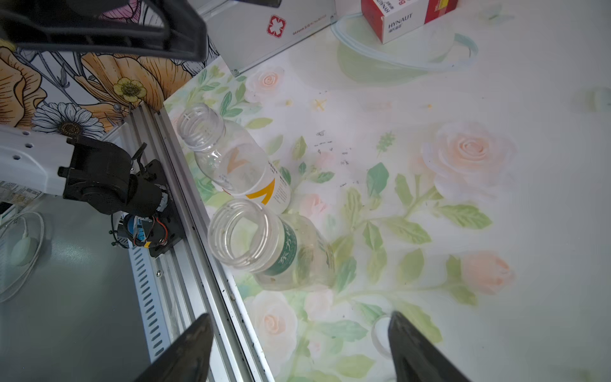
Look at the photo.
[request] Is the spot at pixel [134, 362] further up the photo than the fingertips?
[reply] No.
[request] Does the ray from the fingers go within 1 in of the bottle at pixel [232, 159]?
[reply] No.
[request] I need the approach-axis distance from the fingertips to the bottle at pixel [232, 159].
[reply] About 14.9 cm, forward only.
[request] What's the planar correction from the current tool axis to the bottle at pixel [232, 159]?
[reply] Shift 7.1 cm left and 2.4 cm up.
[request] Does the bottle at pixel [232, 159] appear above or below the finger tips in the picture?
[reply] In the picture, the bottle at pixel [232, 159] is above the finger tips.
